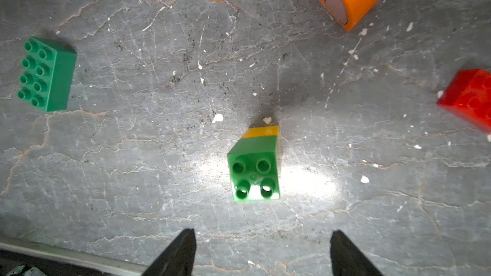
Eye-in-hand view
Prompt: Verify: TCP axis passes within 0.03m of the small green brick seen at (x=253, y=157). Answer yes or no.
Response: Yes

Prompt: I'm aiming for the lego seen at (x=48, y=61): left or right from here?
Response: left

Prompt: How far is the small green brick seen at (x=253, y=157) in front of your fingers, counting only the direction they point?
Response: Still 0.040m.

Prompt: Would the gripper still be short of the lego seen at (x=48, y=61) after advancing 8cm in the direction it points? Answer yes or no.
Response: Yes

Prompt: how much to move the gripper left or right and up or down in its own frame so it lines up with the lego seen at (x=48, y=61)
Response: Shift 0.215m to the left and 0.058m up.

